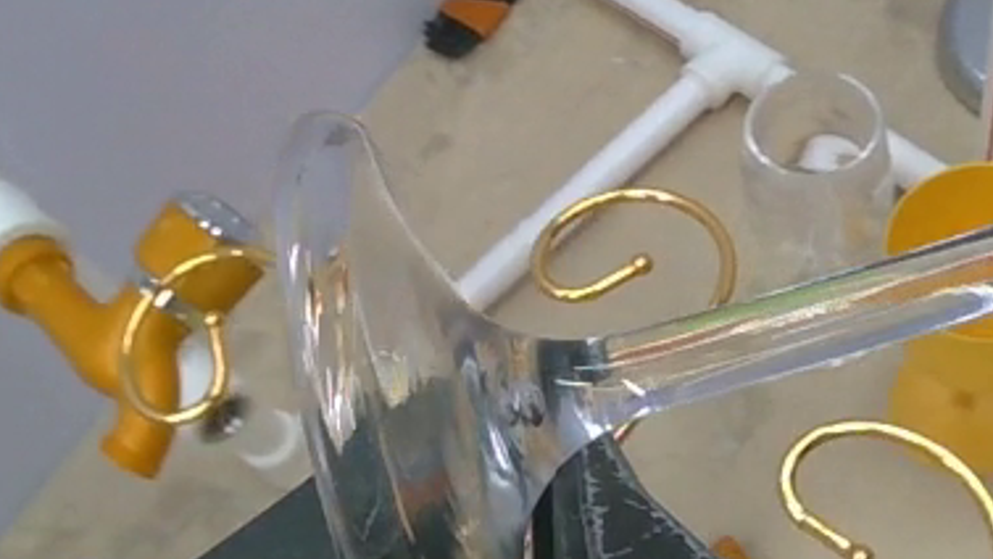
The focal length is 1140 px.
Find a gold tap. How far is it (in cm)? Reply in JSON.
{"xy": [117, 336], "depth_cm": 35.6}
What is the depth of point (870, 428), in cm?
56.6
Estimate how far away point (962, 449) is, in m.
0.569
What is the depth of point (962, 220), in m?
0.490
